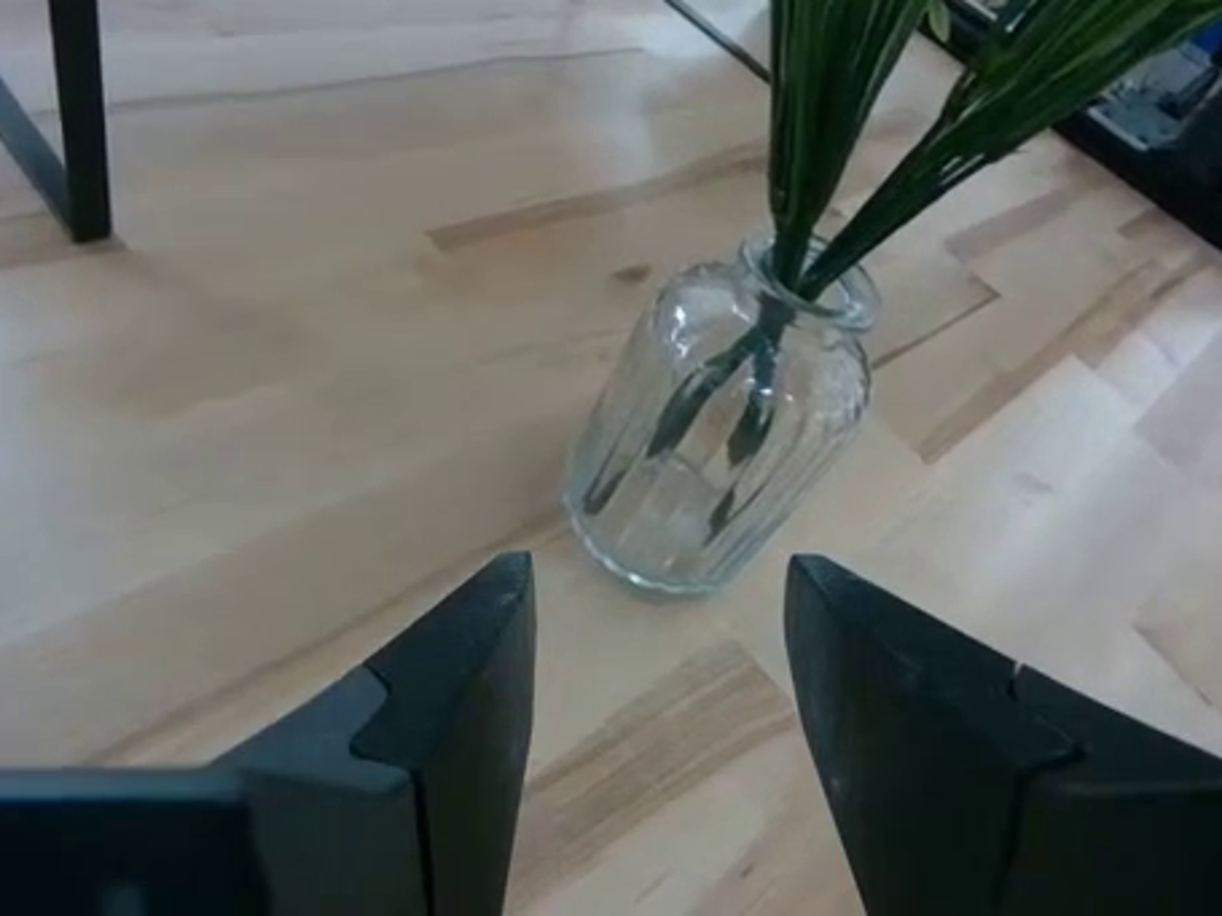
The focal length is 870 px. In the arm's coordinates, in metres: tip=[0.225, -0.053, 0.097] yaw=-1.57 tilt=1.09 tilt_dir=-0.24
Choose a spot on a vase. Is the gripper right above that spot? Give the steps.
Vase: at (734, 396)
Where the gripper would land: (425, 819)
Error right in the picture: about 0.042 m
Error up in the picture: about 0.079 m
Picture right, in the arm's axes = (cos(yaw), sin(yaw)) = (cos(-1.57), sin(-1.57)) = (0.001, -1.000)
Picture up, in the arm's axes = (-sin(yaw), cos(yaw)) = (1.000, 0.001)
Move = error right * picture right + error up * picture up = 0.042 * (0.001, -1.000) + 0.079 * (1.000, 0.001) = (0.079, -0.042) m
Goal = tip + move = (0.225, -0.053) + (0.079, -0.042) = (0.304, -0.095) m
Distance to move = sqrt(0.079^2 + (-0.042)^2) = 0.089 m
Lined up (within 0.02 m)? 0.089 >= 0.02, so no
